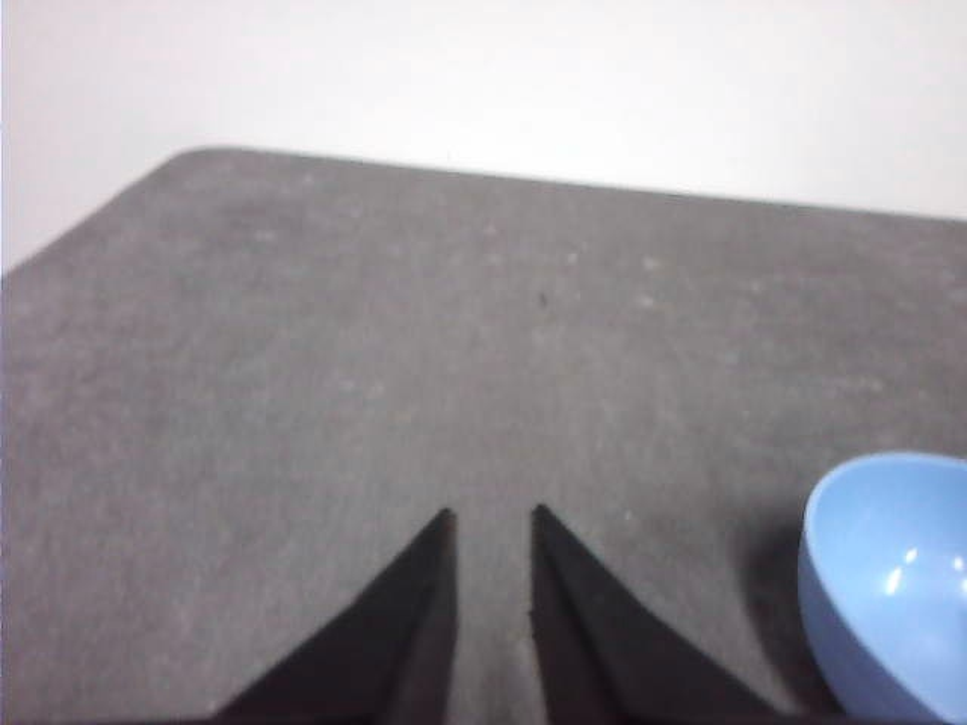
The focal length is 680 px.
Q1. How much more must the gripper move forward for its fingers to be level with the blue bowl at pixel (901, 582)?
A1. 11.9 cm

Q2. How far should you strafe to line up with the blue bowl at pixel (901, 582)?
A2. Right by 15.9 cm

